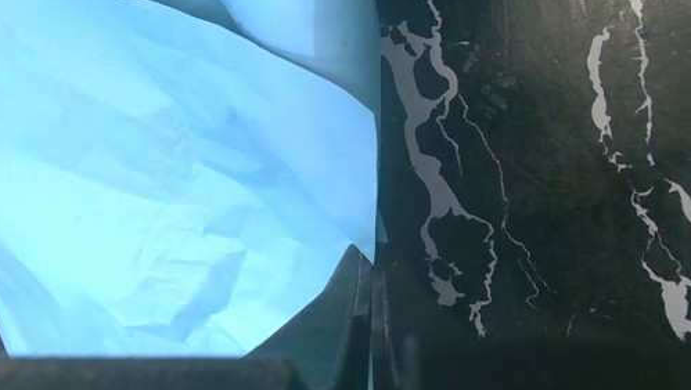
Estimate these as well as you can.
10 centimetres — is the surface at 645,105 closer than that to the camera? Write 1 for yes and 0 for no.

0

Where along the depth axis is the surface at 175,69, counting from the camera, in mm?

167

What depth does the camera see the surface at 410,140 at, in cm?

17.9

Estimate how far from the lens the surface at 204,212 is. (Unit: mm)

174

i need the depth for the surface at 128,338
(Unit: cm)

20.2

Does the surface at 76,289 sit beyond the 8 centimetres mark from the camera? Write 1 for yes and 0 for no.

1

